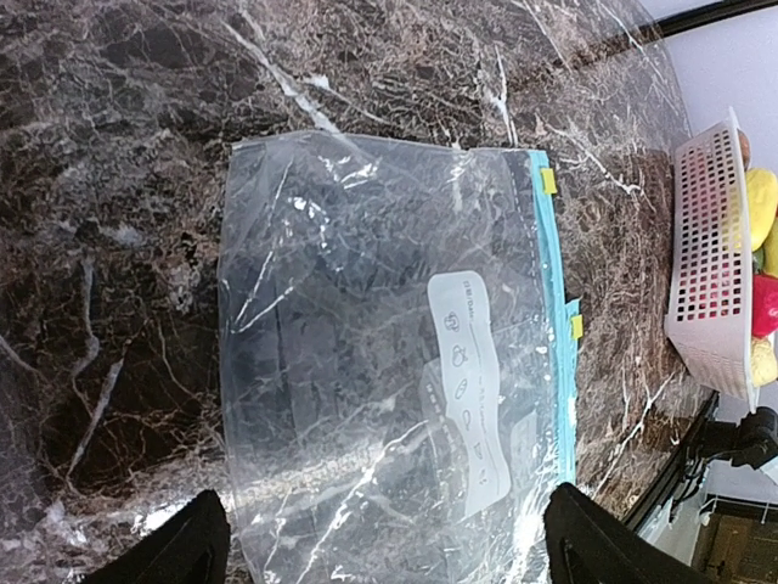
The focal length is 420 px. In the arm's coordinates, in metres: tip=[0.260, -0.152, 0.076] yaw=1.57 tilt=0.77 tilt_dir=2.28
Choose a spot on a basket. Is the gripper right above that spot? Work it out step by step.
Basket: at (709, 313)
Going straight down, the gripper lands at: (284, 448)
Offset right in the picture ≈ 0.403 m
Offset up in the picture ≈ 0.040 m
Picture right, in the arm's axes = (cos(yaw), sin(yaw)) = (cos(1.57), sin(1.57)) = (0.001, 1.000)
Picture up, in the arm's axes = (-sin(yaw), cos(yaw)) = (-1.000, 0.001)
Move = offset right × picture right + offset up × picture up = 0.403 × (0.001, 1.000) + 0.040 × (-1.000, 0.001) = (-0.040, 0.403) m
Goal = tip + move = (0.260, -0.152) + (-0.040, 0.403) = (0.220, 0.251) m
Distance to move = √((-0.040)² + 0.403²) = 0.405 m
Lined up (within 0.02 m)? 0.405 ≥ 0.02, so no
